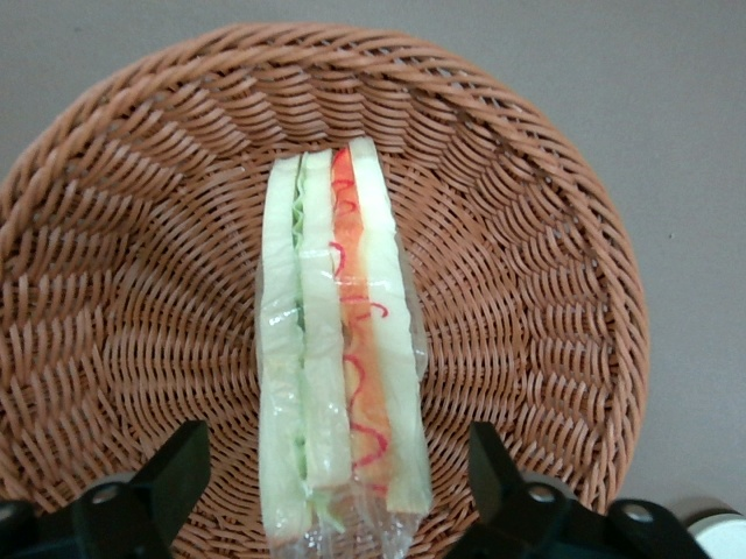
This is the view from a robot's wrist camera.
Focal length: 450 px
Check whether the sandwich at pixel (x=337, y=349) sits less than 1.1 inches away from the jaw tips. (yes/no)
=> No
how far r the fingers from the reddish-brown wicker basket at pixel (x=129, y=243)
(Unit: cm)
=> I'd put it at 14.2 centimetres.
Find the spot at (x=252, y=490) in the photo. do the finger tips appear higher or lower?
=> In the photo, the finger tips appear higher than the spot at (x=252, y=490).
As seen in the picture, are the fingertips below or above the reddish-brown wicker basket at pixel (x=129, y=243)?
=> In the picture, the fingertips are below the reddish-brown wicker basket at pixel (x=129, y=243).
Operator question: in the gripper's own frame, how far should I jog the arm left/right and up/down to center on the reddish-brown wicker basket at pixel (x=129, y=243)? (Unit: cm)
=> Shift 10.8 centimetres to the left and 6.2 centimetres up.
